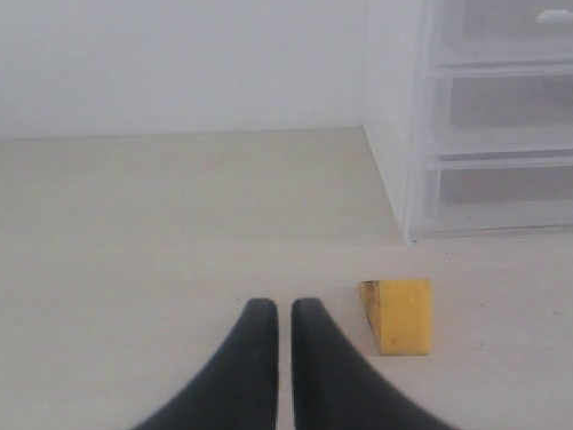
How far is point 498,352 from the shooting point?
0.369m

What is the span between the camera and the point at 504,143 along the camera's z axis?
440 mm

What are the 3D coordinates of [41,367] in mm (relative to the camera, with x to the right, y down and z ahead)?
(-160, 100, 373)

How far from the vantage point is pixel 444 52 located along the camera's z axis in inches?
15.90

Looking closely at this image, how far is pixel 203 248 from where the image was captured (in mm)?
483

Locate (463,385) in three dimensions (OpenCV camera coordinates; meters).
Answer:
(0.108, 0.104, 0.347)

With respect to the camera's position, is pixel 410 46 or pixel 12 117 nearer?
pixel 410 46

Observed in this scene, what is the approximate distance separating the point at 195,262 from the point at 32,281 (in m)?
0.128

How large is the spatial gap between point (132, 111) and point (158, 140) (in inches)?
1.80

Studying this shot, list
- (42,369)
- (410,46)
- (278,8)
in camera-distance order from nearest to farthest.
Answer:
1. (42,369)
2. (410,46)
3. (278,8)

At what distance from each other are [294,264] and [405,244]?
9.7 cm

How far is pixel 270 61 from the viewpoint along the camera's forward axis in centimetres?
64.7

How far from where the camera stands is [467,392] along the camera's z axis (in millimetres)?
342

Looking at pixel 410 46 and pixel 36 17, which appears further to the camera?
pixel 36 17

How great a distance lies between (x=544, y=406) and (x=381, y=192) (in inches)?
10.40

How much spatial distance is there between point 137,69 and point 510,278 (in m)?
0.461

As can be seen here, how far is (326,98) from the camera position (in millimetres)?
672

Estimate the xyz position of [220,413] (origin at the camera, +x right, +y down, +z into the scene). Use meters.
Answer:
(-0.008, 0.025, 0.071)

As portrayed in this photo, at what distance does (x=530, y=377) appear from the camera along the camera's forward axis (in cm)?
35.1

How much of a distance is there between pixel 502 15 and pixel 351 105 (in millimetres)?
293

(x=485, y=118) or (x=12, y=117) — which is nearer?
(x=485, y=118)

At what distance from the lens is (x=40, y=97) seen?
66.9 centimetres

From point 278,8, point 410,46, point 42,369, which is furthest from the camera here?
point 278,8
